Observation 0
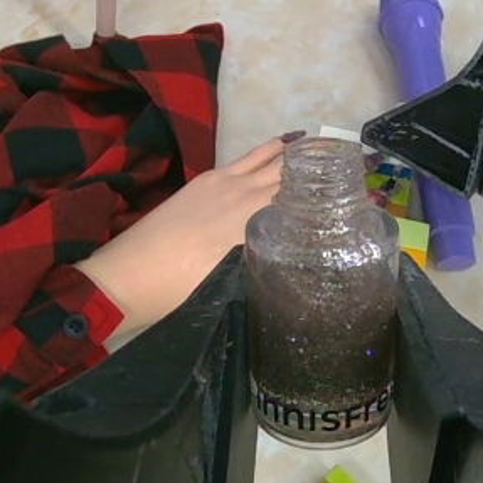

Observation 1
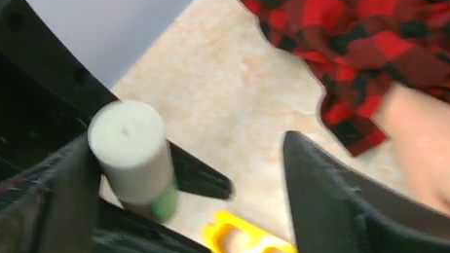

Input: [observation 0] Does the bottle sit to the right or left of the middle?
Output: right
